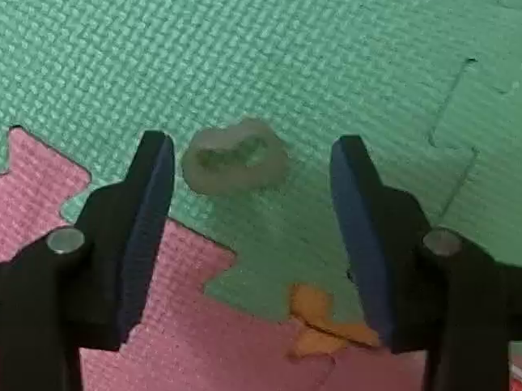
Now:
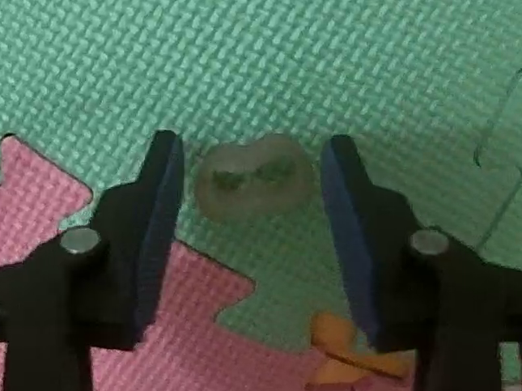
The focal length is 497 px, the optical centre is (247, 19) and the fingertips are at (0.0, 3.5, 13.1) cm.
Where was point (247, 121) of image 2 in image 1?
[225, 108]
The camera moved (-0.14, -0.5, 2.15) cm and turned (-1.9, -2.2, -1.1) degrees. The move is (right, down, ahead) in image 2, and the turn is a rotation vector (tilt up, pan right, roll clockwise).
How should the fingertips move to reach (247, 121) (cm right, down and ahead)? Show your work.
In image 1: (225, 108)
Lens distortion: small
Corrected for the turn = (225, 108) rotated by (1.9, 2.2, 1.1) degrees = (243, 91)
Disparity in y = 91 - 121 = -30 px
Pixels from centre = 91 - 19 = 72 px
Depth = (focal length × move down - pixels from centre × move ahead) / disparity = (497 × (-0.5) - 72 × 2.15) / (-30) = (-248.5 - 154.8) / (-30) = -403.3 / (-30) = 13.4 cm
Right of the camera = (x - centre x) × depth / focal length = (247 - 247) × 13.4 / 497 = 0.0 cm
Down from the camera = (y - centre y) × depth / focal length = (121 - 19) × 13.4 / 497 = 2.8 cm
From the fingertips = (right, down, depth) - fingertips = (0.0, 2.8, 13.4) - (0.0, 3.5, 13.1) = (0.0, -0.7, 0.3) cm
Is that point where the fingertips would close? maybe
